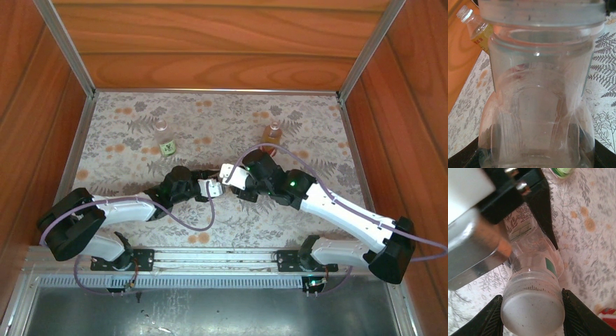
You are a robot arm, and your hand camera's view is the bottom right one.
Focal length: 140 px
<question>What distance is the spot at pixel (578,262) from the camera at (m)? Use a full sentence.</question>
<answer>The spot at pixel (578,262) lies at roughly 0.336 metres from the camera.</answer>
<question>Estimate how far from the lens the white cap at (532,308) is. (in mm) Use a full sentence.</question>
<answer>Seen from the camera, the white cap at (532,308) lies at a depth of 77 millimetres.</answer>
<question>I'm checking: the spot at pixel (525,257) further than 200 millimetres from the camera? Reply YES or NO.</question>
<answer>NO</answer>
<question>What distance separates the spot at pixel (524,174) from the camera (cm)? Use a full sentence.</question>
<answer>The estimated depth of the spot at pixel (524,174) from the camera is 9.5 centimetres.</answer>
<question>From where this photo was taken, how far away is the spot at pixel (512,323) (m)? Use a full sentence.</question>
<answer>In this image, the depth of the spot at pixel (512,323) is roughly 0.080 metres.</answer>
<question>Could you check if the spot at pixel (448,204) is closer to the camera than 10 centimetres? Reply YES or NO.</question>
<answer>YES</answer>
